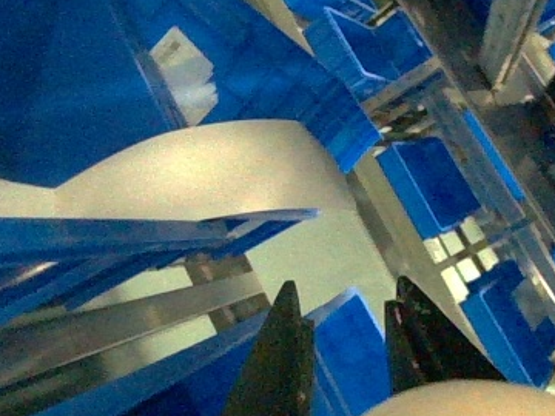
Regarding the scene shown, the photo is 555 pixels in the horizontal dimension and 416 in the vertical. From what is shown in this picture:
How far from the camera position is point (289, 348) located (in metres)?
0.083

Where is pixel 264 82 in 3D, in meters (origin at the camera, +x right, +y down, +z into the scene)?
(-0.014, -0.128, 0.624)

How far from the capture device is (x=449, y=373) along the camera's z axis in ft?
0.277

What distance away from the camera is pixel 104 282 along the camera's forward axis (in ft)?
1.671

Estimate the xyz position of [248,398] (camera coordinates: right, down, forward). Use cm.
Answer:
(-0.3, 2.3, 7.7)

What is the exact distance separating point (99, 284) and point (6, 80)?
0.230m

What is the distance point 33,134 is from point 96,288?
6.64 inches

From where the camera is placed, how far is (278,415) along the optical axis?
0.246 feet

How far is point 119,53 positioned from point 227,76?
0.112 meters

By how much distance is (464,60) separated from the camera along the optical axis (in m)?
0.766

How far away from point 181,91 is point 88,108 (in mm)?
103

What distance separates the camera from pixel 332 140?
65.3 cm

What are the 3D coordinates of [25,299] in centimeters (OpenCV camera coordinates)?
(-17.4, 6.3, 43.3)

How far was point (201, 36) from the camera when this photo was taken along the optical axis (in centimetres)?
62.9

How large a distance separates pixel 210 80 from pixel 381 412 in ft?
1.936

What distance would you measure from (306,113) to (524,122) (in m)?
0.328

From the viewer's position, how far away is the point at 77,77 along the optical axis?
57.5cm

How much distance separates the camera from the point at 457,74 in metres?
0.762
